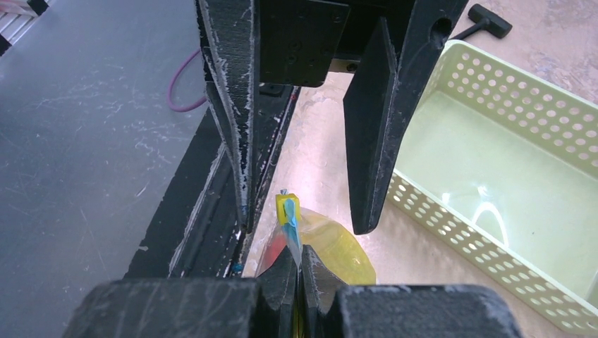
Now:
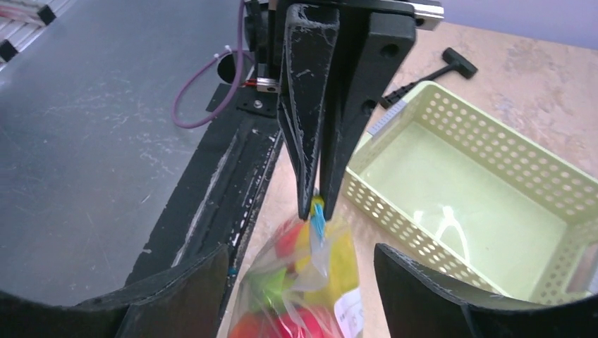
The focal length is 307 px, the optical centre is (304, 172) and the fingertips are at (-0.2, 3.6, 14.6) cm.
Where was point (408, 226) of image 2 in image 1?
[437, 210]
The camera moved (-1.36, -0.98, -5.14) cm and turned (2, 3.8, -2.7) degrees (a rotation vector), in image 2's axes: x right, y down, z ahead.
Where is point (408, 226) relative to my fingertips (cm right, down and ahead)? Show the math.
Match in image 1: (437, 210)
Lens distortion: small
Without the rotation = (437, 210) rotated by (-2, -3.8, 2.7) degrees = (412, 225)
Shift in x = 412 − 408 = 4 px, too small to triangulate
Depth ≈ 35.6 cm
Right of the camera = (x − centre x) × depth ÷ focal length = (408 − 304) × 35.6 ÷ 307 = 12.1 cm
Down from the camera = (y − centre y) × depth ÷ focal length = (226 − 172) × 35.6 ÷ 307 = 6.3 cm
From the fingertips = (right, down, depth) − fingertips = (12.1, 6.3, 35.6) − (-0.2, 3.6, 14.6) = (12.3, 2.7, 21.0) cm
Would the fingertips close on that exact spot? no
